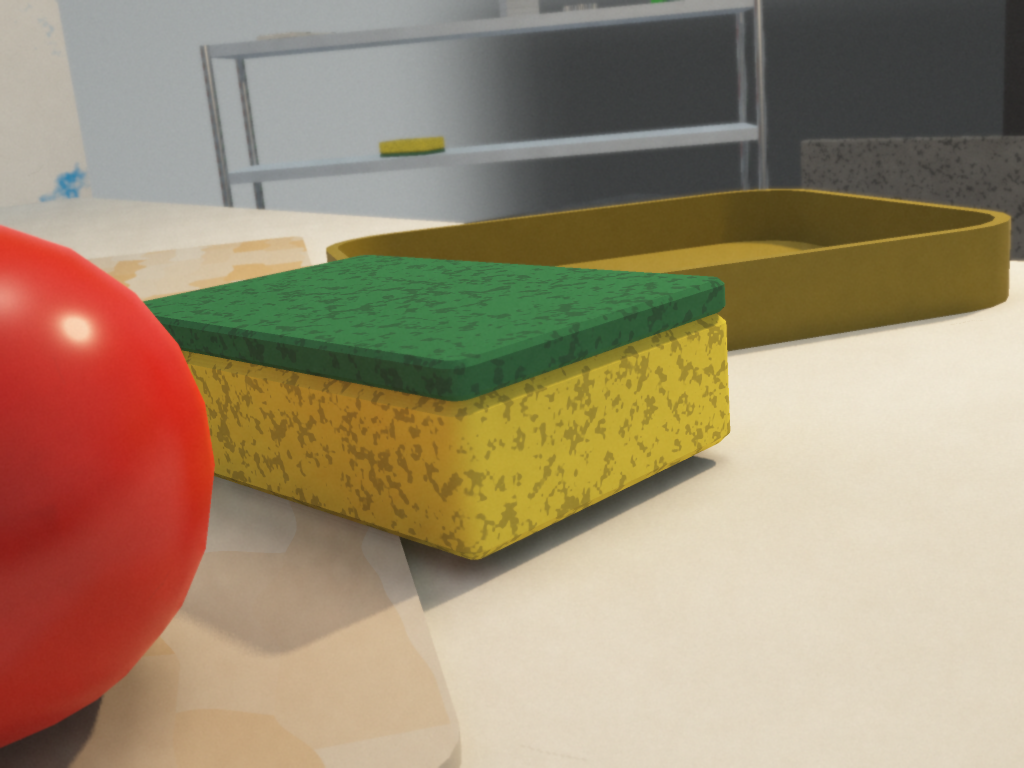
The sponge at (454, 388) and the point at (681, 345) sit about 5 cm from each other.
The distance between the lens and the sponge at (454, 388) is 16 cm.
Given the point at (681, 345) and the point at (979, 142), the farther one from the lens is the point at (979, 142).
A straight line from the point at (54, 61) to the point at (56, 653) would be 110 cm long.
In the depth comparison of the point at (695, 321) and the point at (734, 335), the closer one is the point at (695, 321).
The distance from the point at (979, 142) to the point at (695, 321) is 233 cm.
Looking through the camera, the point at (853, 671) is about 13 cm away.
